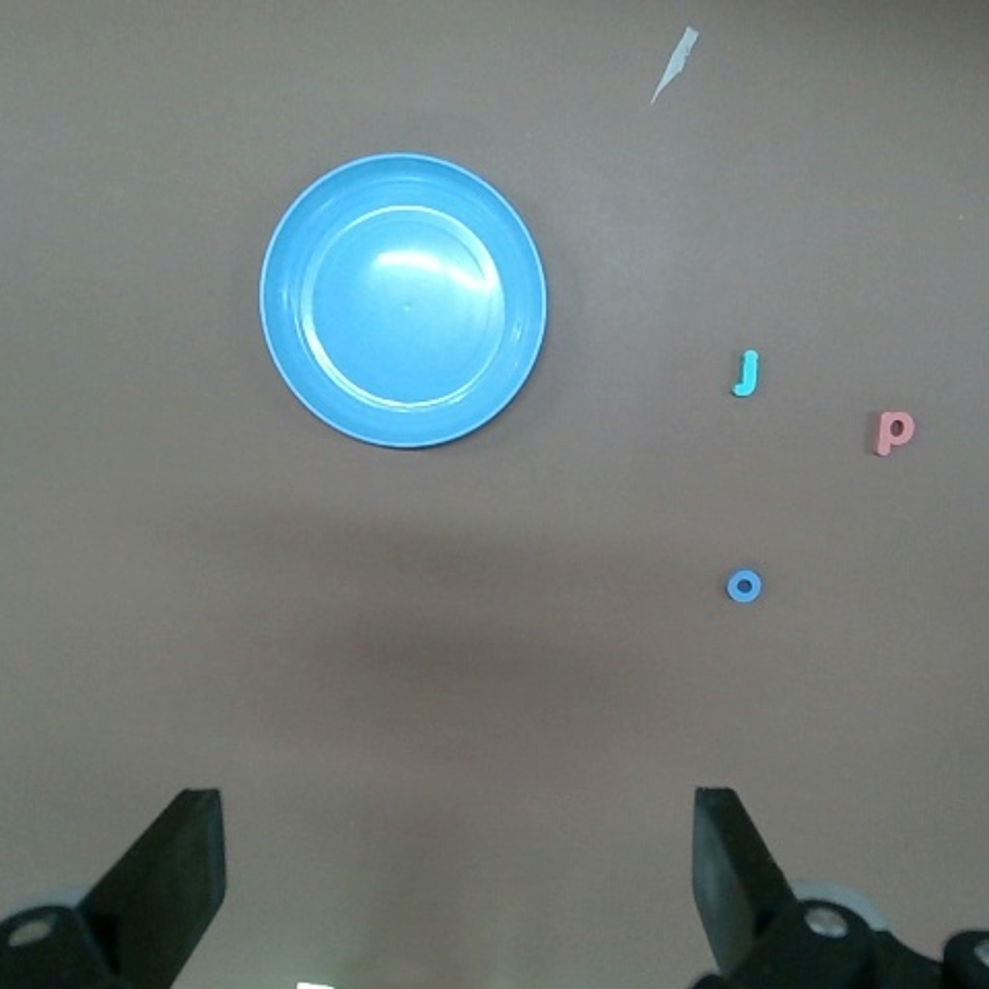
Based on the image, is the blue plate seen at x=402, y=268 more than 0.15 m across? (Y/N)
Y.
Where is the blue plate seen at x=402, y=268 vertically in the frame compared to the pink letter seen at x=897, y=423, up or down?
Up.
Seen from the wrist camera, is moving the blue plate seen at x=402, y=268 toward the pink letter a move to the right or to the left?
Right.
